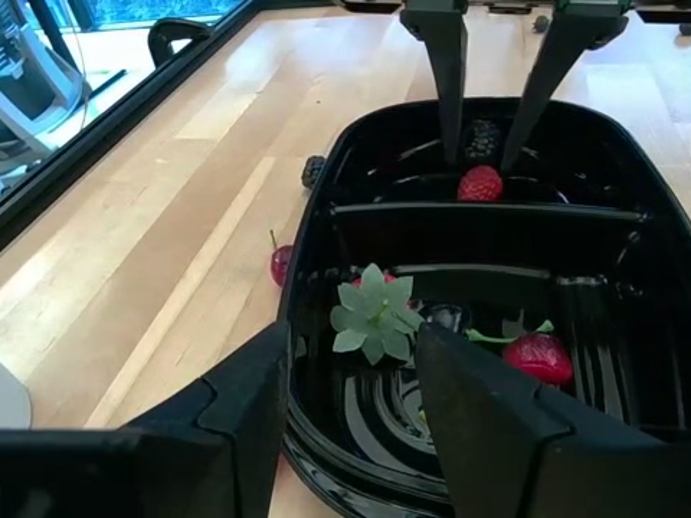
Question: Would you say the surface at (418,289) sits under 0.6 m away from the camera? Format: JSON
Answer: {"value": true}

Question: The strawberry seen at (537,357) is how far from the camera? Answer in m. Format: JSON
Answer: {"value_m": 0.187}

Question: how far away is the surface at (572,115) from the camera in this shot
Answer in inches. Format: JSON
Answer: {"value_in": 10.3}

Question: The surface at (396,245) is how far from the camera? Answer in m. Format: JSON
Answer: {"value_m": 0.240}

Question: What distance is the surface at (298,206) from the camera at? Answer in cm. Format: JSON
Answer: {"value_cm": 30.1}

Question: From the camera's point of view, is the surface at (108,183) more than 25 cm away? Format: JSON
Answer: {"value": true}

